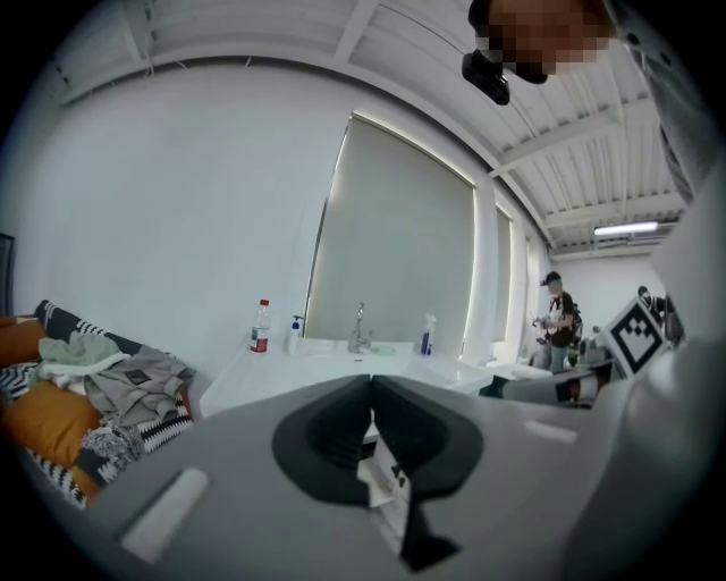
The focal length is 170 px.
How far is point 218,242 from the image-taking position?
617mm

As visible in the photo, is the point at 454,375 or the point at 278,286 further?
the point at 278,286

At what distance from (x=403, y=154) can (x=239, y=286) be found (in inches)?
60.71

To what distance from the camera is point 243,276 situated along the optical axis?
66.7 cm

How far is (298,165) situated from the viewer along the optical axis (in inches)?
30.00

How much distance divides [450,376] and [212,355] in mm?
1040

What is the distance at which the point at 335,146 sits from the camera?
0.847 metres

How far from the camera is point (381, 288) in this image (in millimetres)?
1130

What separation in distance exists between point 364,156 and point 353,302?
42.29 inches

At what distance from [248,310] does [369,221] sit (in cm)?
87.6

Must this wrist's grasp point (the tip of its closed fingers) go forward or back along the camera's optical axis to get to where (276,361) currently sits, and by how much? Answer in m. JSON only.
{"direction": "forward", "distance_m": 0.436}

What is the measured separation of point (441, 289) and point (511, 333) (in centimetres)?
157.8

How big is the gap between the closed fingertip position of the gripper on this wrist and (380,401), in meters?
0.024

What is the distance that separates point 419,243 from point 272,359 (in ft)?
3.934

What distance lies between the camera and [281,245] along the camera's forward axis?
738mm

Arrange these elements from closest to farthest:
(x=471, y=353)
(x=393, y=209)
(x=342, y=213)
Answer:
1. (x=342, y=213)
2. (x=393, y=209)
3. (x=471, y=353)

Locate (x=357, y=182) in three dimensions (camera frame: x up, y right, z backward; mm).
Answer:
(740, -52, -1059)

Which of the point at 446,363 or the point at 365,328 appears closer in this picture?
the point at 446,363

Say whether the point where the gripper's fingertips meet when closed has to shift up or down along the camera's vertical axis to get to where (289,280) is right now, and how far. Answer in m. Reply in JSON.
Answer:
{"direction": "up", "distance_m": 0.095}

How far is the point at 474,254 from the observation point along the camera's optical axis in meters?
1.582

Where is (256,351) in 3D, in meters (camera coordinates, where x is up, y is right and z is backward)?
(-0.221, -0.389, -0.534)

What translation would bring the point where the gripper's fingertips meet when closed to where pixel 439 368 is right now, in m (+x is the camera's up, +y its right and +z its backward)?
(-0.300, 0.325, -0.585)

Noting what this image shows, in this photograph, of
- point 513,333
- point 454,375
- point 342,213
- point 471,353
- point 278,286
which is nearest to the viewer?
point 454,375

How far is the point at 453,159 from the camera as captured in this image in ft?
4.522

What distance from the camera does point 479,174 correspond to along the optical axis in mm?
1521

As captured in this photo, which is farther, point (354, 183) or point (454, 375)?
point (354, 183)

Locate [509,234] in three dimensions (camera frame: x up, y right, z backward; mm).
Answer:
(830, 2155, -2041)
